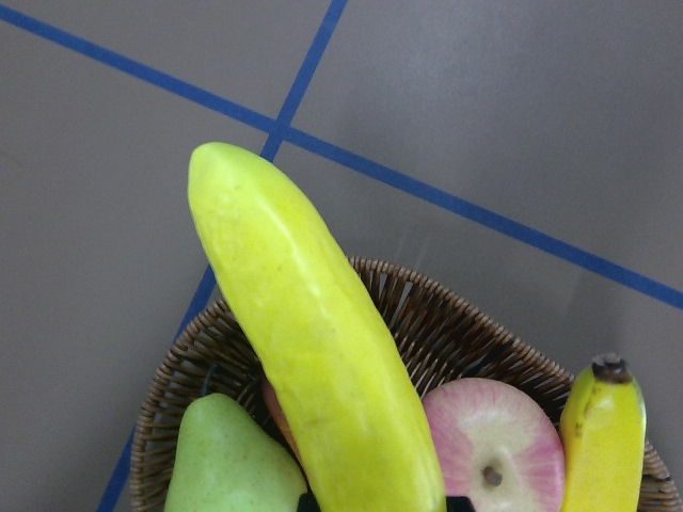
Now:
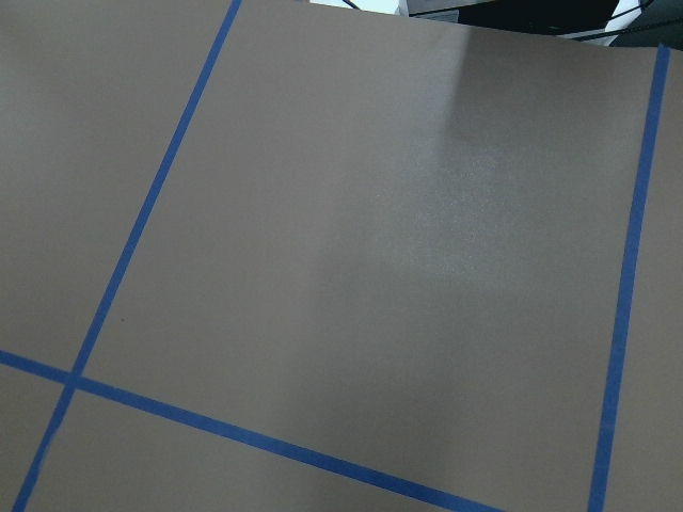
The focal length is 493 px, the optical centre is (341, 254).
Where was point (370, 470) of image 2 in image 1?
[89, 47]
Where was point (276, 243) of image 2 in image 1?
out of view
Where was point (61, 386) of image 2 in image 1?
out of view
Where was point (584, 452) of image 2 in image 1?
[300, 50]
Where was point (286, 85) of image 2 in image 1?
out of view
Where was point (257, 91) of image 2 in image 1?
out of view
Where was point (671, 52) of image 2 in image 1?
out of view
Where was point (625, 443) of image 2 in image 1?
[343, 46]
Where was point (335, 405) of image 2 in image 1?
out of view
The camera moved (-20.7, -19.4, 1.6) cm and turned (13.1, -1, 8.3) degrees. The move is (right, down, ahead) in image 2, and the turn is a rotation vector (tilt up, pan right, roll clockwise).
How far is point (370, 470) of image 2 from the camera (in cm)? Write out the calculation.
In image 1: (89, 47)
Lens distortion: small
Without the rotation = (89, 47) rotated by (-13.1, 1, -8.3) degrees = (96, 205)
Parallax in x = 96 − 370 = -274 px
Pixels from centre = 96 − 341 = -245 px
Depth = (focal length × move right − pixels from centre × move ahead) ÷ parallax = (493 × (-20.7) − (-245) × 1.6) ÷ (-274) = (-10205.1 − (-392)) ÷ (-274) = -9813.1 ÷ (-274) = 35.8 cm
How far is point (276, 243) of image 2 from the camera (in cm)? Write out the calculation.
In image 1: out of view, so can't triangulate
Estimated depth ≈ 41.5 cm
